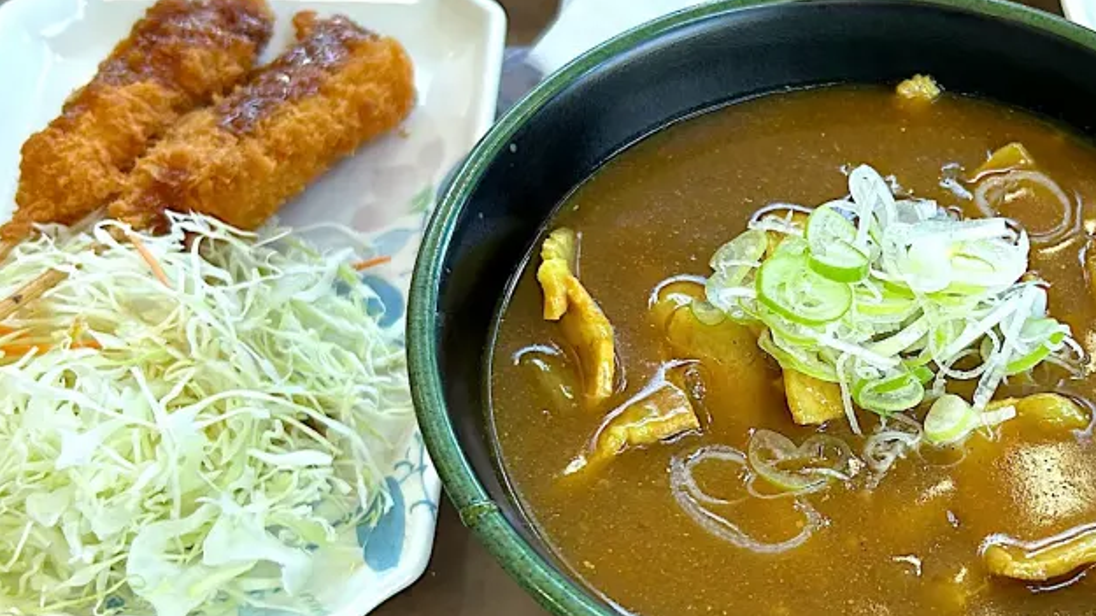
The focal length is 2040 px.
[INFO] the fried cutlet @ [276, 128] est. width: 1.1 inches
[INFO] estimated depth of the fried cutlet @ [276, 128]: 19.1 inches
